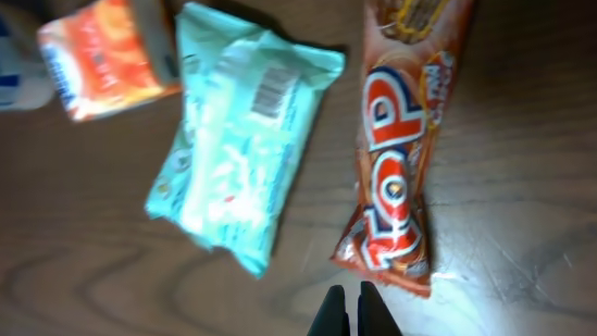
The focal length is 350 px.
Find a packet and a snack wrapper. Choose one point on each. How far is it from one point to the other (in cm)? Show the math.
Packet: at (107, 46), depth ~ 18.0 cm
Snack wrapper: at (257, 77), depth ~ 16.4 cm
Offset in the image plane ~ 8.5 cm
Depth offset = 18.0 - 16.4 = 1.6 cm
Straight-line distance = sqrt(offset in the image plane**2 + depth offset**2) = sqrt(8.5**2 + 1.6**2) = 8.6 cm
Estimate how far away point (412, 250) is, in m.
0.16
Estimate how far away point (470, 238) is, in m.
0.17
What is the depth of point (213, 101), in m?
0.17
